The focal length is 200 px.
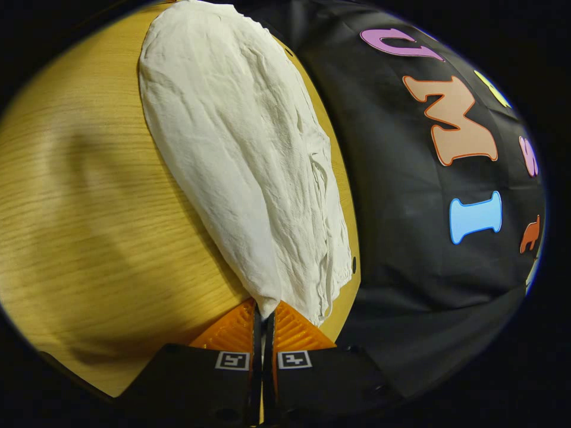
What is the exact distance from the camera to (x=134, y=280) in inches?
2.44

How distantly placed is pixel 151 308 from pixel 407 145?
0.726m

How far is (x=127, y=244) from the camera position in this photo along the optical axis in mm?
63

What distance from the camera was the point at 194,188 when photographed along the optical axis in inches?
3.76

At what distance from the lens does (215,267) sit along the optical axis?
10.7 cm

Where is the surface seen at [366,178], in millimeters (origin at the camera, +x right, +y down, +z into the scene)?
(281, -137, 605)

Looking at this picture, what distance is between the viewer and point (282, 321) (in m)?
0.100

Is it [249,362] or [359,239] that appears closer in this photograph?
[249,362]

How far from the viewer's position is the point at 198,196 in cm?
9.7

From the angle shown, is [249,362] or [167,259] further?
[167,259]

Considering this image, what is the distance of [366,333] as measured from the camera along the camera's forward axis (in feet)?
1.963

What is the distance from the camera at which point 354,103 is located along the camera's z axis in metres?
0.547

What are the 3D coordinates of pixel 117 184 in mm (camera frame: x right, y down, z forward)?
(-75, -16, 61)

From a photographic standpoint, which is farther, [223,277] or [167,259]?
[223,277]

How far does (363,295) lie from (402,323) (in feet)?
0.869

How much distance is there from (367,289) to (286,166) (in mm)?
746

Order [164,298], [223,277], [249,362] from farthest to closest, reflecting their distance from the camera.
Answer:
[223,277] → [164,298] → [249,362]

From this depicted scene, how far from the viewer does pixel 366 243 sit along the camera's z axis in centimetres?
66.4

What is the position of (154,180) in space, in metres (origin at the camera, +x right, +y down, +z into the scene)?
(-0.066, -0.020, 0.080)

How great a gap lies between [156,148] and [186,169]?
2.3 centimetres

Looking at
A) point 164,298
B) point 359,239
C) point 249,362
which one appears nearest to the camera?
point 249,362

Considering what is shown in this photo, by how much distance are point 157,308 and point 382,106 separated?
0.762 meters

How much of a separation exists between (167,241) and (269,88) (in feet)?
0.623
